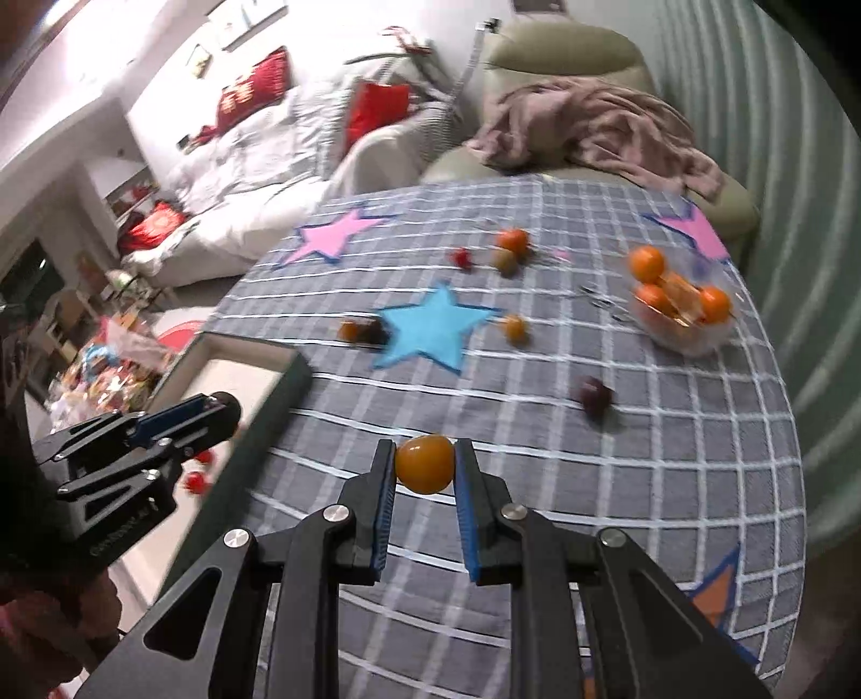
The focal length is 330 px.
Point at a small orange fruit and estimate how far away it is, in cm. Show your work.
Location: (424, 463)
Edges: (424, 435), (425, 495)
Size in the image = √((425 - 424)² + (495 - 435)²) = 60 px
True size ≈ 2.2 cm
Distance = focal length · true size / size in the image = 330 · 2.2 / 60 = 12.1 cm
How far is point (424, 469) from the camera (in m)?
0.110
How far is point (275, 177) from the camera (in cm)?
155.5
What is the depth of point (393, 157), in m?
0.838
